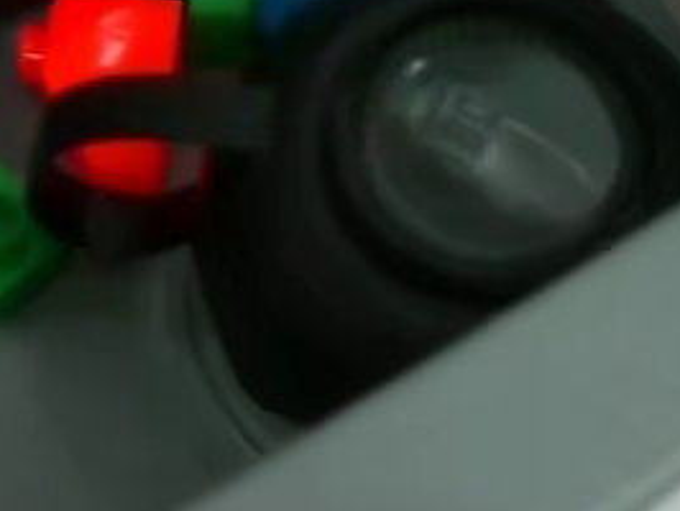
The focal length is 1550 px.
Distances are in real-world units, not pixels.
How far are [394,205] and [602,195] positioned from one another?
29mm

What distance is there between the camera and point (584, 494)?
0.224 feet

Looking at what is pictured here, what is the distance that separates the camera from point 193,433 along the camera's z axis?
0.23 m

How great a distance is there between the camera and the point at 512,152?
205mm

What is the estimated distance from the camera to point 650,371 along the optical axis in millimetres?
71

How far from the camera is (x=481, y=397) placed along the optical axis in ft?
0.23

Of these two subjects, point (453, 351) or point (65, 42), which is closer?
point (453, 351)

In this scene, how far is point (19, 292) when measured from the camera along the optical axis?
23.2cm

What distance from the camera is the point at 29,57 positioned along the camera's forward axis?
0.807ft

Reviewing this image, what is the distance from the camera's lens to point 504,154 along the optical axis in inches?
8.06

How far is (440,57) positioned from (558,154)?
0.067ft

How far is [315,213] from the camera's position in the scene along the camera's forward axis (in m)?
0.20

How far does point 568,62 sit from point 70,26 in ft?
0.26

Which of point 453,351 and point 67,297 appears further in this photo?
point 67,297

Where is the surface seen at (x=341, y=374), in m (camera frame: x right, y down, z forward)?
(0.000, 0.015, 0.198)

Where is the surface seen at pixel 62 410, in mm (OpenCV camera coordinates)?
(-41, 23, 231)

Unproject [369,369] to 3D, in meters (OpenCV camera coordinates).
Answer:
(0.004, 0.014, 0.194)

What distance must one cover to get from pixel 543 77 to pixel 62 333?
82mm

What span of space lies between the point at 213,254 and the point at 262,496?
146 millimetres

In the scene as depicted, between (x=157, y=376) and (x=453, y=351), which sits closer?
(x=453, y=351)

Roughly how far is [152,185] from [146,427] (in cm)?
3.6
